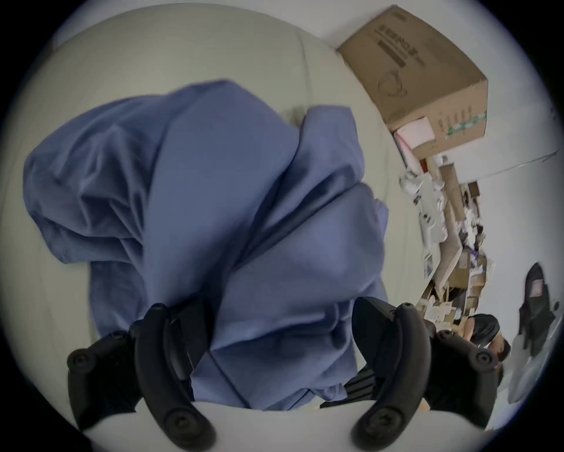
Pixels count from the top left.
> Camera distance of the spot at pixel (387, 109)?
44.2 cm, roughly.
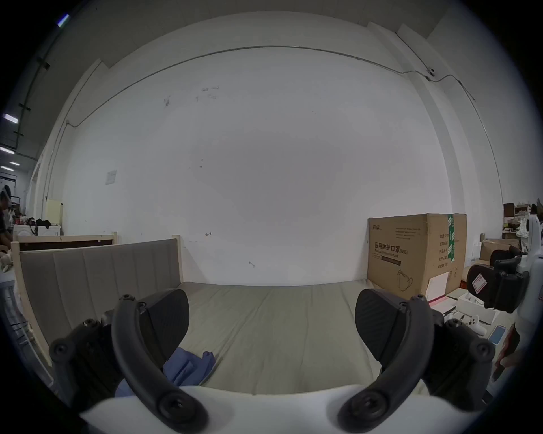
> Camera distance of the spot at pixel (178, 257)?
109.3 cm, roughly.
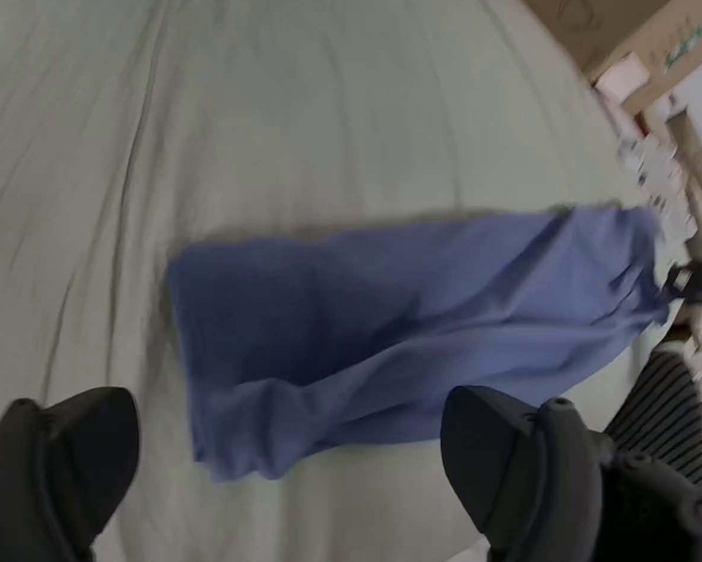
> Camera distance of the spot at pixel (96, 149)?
15.3 cm, roughly.
